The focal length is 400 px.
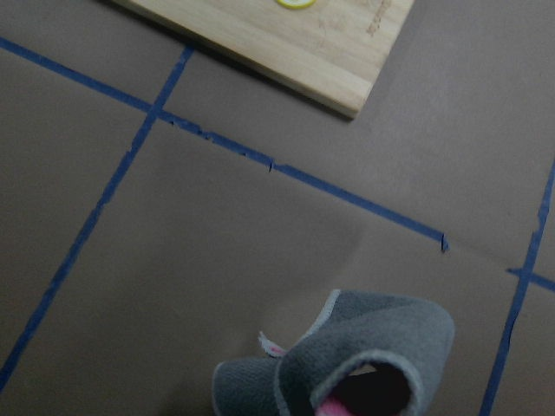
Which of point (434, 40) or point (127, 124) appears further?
point (434, 40)

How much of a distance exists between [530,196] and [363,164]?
0.173 m

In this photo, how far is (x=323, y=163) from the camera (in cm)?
39.3

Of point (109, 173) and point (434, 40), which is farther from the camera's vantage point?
point (434, 40)

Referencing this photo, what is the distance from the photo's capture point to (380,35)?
16.27 inches

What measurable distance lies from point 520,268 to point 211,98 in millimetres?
345

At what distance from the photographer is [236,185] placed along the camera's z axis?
0.381 meters

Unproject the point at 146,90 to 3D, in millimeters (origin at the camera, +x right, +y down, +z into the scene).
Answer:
(-129, -114, 394)

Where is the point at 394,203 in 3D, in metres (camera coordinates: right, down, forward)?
(0.112, -0.003, 0.390)

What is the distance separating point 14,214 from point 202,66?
224mm

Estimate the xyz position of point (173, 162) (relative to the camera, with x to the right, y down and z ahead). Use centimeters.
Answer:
(-10.0, -4.2, 38.1)

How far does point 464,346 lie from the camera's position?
1.203 ft

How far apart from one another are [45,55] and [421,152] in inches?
15.16

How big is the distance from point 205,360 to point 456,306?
0.234 metres

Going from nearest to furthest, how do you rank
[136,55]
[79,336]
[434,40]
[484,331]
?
[79,336] → [484,331] → [136,55] → [434,40]

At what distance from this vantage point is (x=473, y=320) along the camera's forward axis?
37.2cm

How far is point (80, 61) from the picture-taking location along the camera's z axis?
15.55 inches

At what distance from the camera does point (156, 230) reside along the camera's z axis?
36.6cm

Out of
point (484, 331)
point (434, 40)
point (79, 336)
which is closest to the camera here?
point (79, 336)

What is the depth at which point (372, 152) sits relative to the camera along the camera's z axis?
400 millimetres

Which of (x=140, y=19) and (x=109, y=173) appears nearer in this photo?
(x=109, y=173)

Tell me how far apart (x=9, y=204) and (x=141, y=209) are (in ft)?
0.385

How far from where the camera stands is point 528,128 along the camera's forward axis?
0.420 meters
